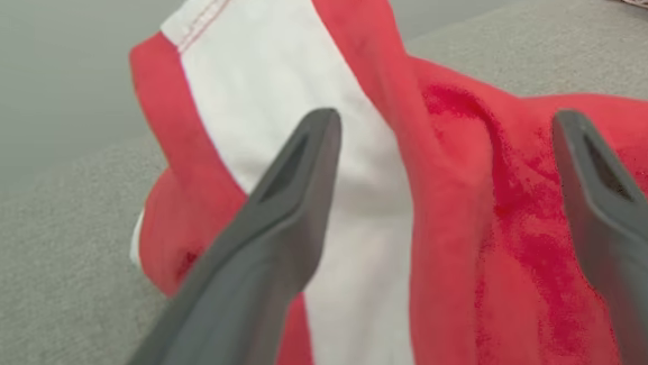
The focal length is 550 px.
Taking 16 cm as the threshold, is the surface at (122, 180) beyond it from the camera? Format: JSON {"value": true}
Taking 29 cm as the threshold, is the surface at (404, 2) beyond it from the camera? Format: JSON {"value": true}
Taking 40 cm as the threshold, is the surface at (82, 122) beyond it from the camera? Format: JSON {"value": true}
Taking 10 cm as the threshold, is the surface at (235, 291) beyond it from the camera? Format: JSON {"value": false}
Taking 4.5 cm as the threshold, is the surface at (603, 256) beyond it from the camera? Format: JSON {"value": true}
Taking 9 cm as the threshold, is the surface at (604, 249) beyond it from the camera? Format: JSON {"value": false}
